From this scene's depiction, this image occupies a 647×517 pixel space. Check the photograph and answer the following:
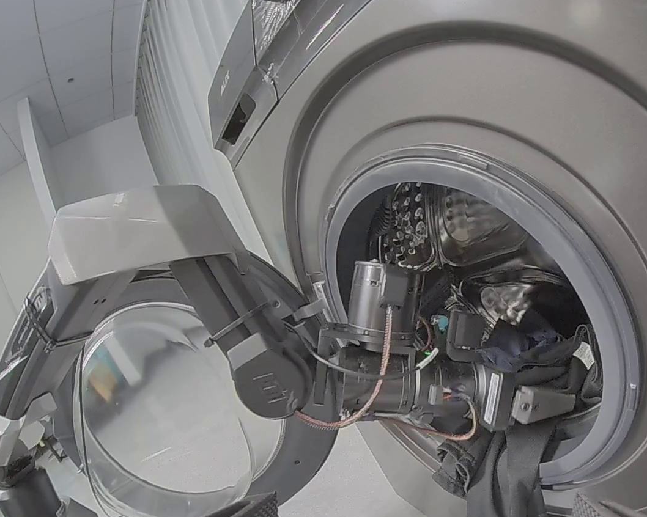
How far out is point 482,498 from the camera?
0.707 feet

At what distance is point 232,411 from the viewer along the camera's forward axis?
409mm

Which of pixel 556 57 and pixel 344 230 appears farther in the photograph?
pixel 344 230

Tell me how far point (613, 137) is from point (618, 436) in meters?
0.180

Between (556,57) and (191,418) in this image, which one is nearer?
(556,57)

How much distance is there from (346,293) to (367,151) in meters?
0.176

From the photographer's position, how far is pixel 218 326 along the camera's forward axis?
0.228m

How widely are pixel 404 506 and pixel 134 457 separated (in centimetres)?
53.9

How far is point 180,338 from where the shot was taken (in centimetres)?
39.2

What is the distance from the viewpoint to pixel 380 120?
0.219m

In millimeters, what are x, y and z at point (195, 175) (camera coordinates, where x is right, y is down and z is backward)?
(-983, -648, -2510)

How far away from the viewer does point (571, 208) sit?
128 millimetres

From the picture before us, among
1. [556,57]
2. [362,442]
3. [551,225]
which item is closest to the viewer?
[556,57]

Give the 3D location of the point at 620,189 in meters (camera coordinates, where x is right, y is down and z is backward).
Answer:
(0.125, -0.039, -0.102)

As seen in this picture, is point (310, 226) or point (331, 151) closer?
point (331, 151)

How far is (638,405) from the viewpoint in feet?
0.356

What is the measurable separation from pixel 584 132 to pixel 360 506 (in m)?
0.795

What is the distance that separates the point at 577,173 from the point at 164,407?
504mm

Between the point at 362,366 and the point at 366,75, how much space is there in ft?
0.658

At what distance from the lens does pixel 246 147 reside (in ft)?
1.315

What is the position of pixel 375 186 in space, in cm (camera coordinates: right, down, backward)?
(3.7, -5.5, -24.2)

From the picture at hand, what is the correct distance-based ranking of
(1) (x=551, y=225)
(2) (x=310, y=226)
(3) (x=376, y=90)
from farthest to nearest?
(2) (x=310, y=226)
(3) (x=376, y=90)
(1) (x=551, y=225)

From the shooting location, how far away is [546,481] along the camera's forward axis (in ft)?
0.606
